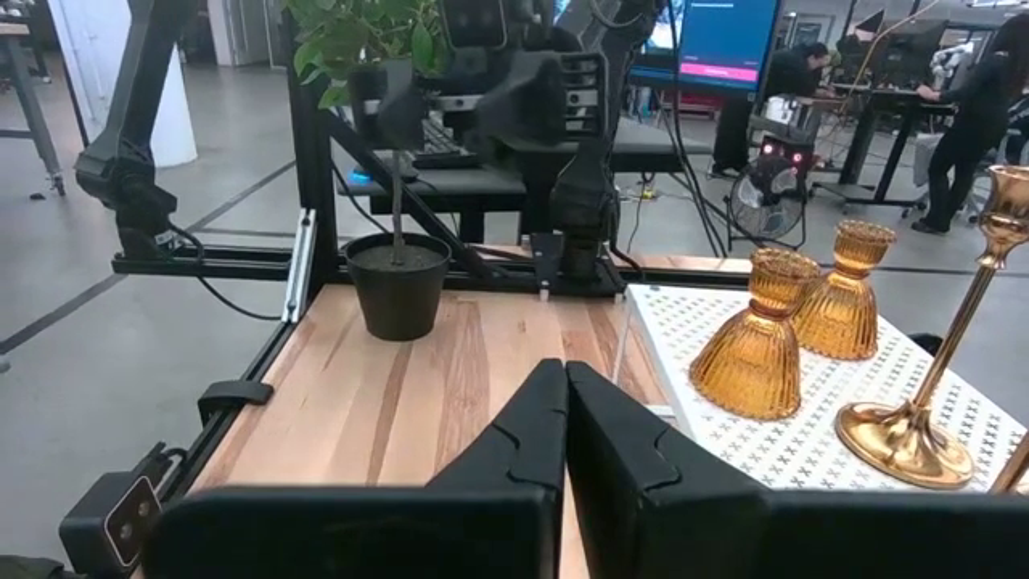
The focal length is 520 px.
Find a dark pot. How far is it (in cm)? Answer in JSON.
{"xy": [397, 290], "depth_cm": 56.8}
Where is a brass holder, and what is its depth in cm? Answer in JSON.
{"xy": [894, 439], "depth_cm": 28.4}
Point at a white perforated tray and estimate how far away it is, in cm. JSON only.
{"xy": [791, 452], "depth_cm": 28.2}
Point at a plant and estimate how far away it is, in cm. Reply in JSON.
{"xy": [356, 31], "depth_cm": 45.6}
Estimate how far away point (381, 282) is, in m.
0.56
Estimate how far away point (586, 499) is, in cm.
8.2
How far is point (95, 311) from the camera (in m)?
2.26
